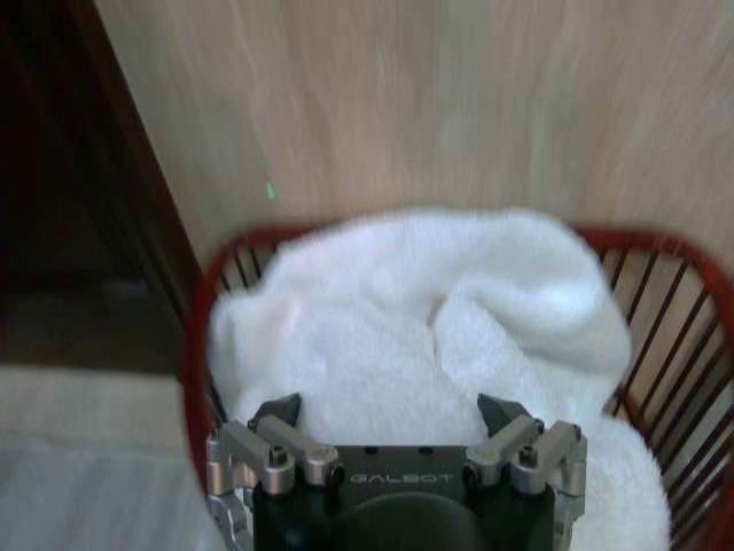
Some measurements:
Q: farther from camera: the surface at x=538, y=71 or the surface at x=220, y=140?
A: The surface at x=220, y=140, by depth.
Q: farther from camera: the surface at x=318, y=209 or the surface at x=241, y=30?
A: The surface at x=318, y=209, by depth.
Q: Can you tell how far the surface at x=125, y=53 is from the camera (cm)?
A: About 27.6 centimetres from the camera.
Q: Looking at this photo, what's the depth of the surface at x=407, y=131 (cm)?
A: About 28.0 centimetres.
Q: Estimate the camera's range to the surface at x=705, y=339. [cm]
A: That's 30.1 centimetres.
